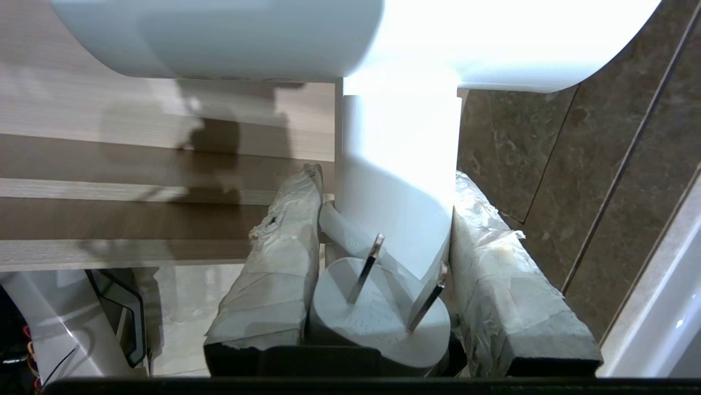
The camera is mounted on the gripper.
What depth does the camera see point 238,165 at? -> 45 cm
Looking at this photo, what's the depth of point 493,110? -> 52 cm
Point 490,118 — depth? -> 52 cm
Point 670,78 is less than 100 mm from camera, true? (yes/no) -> no
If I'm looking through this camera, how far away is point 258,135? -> 49 cm
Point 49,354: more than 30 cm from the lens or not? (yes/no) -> yes
